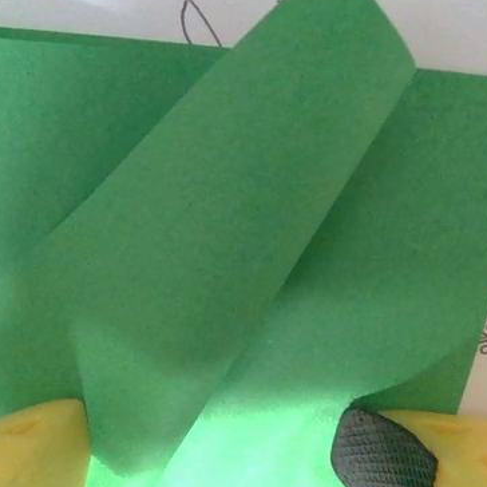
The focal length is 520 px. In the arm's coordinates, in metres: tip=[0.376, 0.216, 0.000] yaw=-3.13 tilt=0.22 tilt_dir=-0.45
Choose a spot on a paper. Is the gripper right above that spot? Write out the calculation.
Paper: at (155, 303)
Spot straight below the gripper: (236, 420)
Error right in the picture ≈ -0.011 m
Error up in the picture ≈ 0.026 m
Picture right, in the arm's axes = (cos(yaw), sin(yaw)) = (cos(-3.13), sin(-3.13)) = (-1.000, -0.012)
Picture up, in the arm's axes = (-sin(yaw), cos(yaw)) = (0.012, -1.000)
Move = error right · picture right + error up · picture up = -0.011 · (-1.000, -0.012) + 0.026 · (0.012, -1.000) = (0.011, -0.026) m
New position = tip + move = (0.376, 0.216) + (0.011, -0.026) = (0.387, 0.190) m
Distance to move = √(0.011² + (-0.026)²) = 0.028 m
Lined up (within 0.02 m)? 0.028 ≥ 0.02, so no
